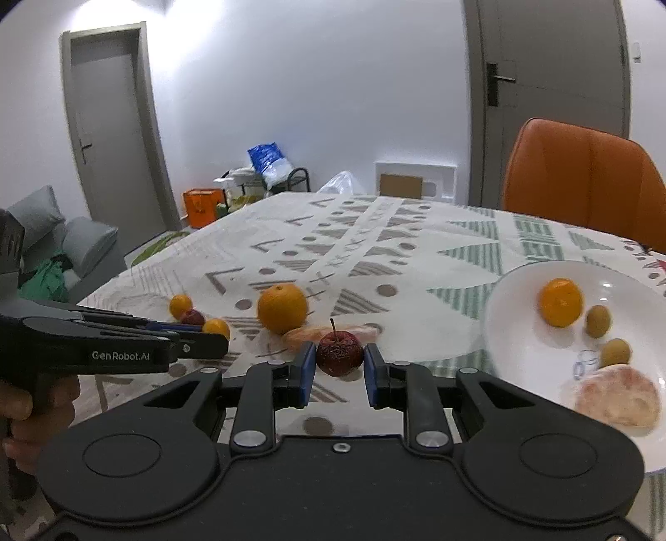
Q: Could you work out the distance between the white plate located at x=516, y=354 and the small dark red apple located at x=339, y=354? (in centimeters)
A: about 13 cm
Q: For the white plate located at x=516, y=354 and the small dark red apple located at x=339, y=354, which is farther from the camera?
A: the white plate
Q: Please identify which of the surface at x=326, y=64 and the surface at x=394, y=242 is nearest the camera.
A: the surface at x=394, y=242
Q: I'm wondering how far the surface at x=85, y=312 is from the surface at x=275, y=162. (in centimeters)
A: about 185 cm
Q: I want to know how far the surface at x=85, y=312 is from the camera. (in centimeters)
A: about 16 cm
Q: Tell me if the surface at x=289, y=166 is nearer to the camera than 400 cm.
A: yes
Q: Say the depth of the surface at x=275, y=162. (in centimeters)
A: about 184 cm
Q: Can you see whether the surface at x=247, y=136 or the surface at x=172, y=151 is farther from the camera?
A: the surface at x=172, y=151
